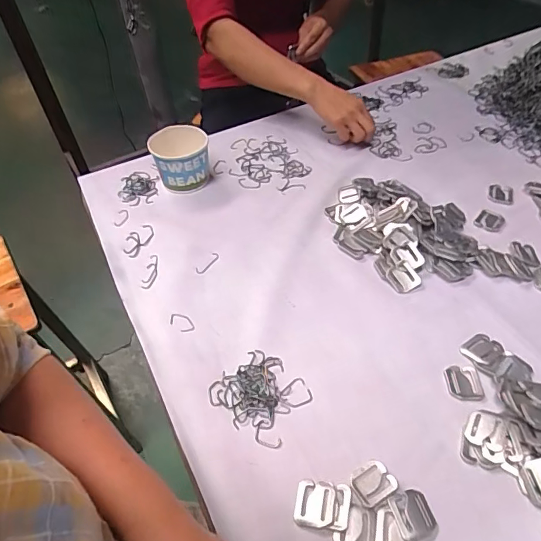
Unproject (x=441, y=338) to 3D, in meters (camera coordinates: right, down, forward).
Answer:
(0.202, 0.081, 0.514)

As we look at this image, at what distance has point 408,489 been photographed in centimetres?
40.6

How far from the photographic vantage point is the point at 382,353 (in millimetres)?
507

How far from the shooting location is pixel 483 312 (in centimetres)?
53.4

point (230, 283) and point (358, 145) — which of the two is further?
point (358, 145)

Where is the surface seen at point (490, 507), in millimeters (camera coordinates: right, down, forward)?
(199, 215, 395)

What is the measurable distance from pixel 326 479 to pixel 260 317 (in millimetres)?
203

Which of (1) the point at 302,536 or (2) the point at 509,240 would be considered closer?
(1) the point at 302,536

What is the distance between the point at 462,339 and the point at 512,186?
310 mm

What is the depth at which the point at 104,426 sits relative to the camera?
313 millimetres

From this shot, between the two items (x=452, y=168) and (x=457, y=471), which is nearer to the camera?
(x=457, y=471)

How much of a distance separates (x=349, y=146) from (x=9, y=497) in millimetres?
713

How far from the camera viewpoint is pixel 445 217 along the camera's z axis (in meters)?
0.627

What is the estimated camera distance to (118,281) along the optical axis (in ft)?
1.921

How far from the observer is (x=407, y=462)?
0.423 meters

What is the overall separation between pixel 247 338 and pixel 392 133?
497mm

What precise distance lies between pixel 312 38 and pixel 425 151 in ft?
1.029

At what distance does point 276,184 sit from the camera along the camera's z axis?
0.725 m

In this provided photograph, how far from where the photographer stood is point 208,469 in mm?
429

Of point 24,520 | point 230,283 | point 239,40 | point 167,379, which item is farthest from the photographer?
point 239,40

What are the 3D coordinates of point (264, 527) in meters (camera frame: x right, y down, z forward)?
(-0.006, 0.233, 0.393)

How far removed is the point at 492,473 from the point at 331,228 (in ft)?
1.194

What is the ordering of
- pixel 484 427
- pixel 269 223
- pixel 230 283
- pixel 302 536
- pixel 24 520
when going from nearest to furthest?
1. pixel 24 520
2. pixel 302 536
3. pixel 484 427
4. pixel 230 283
5. pixel 269 223
